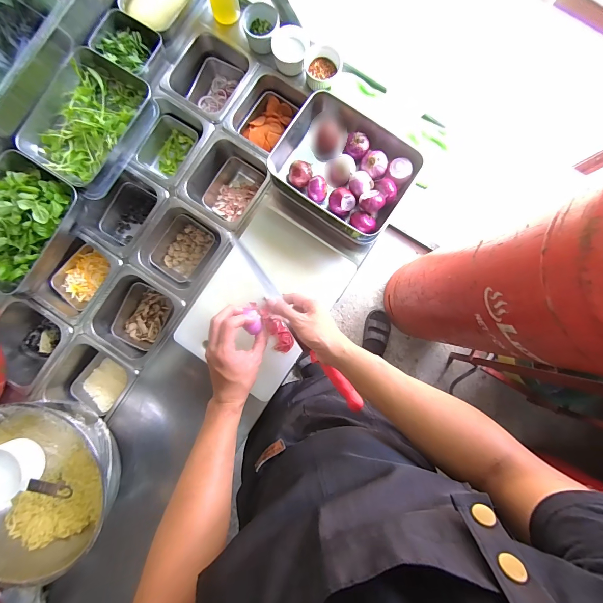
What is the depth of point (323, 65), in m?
0.621
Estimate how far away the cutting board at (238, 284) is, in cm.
63.8
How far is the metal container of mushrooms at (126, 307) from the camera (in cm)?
68.2
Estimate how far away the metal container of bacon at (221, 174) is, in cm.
69.1
